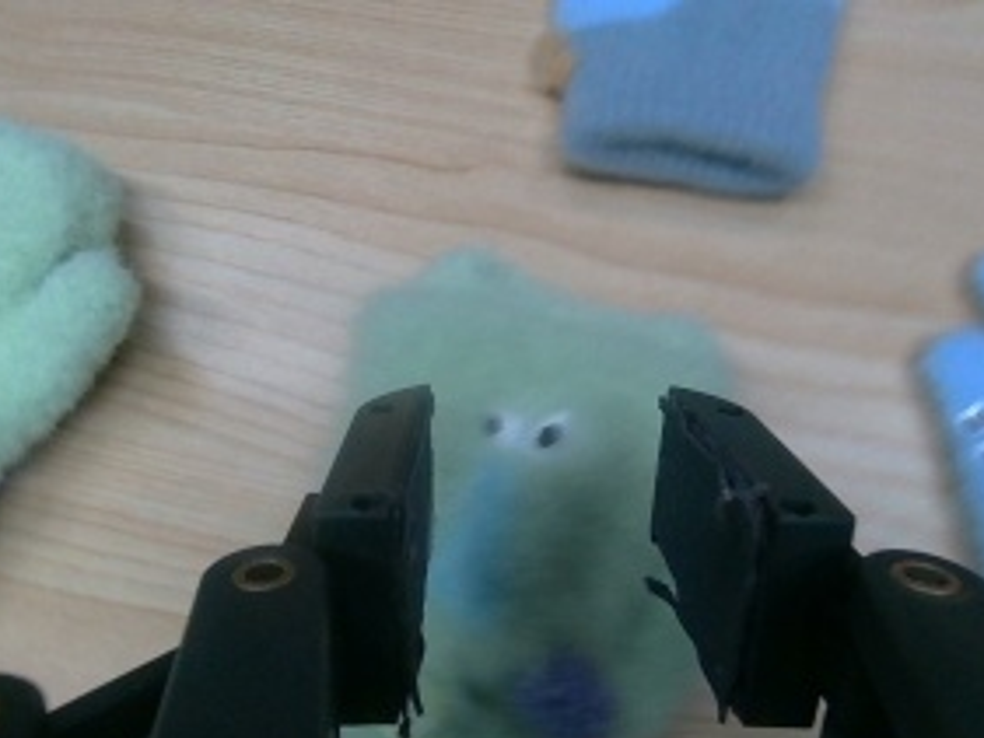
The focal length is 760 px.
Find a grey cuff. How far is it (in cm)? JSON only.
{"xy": [702, 82], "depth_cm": 17.4}
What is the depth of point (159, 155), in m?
0.190
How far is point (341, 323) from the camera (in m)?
0.168
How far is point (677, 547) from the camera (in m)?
0.094
